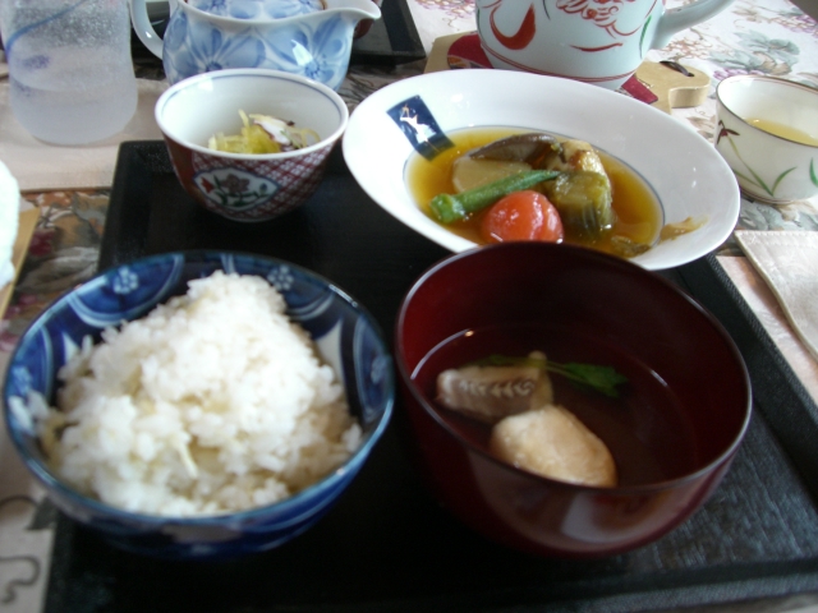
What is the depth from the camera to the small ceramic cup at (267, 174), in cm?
46.5
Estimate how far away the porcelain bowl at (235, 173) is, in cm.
46.5
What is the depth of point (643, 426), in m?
0.294
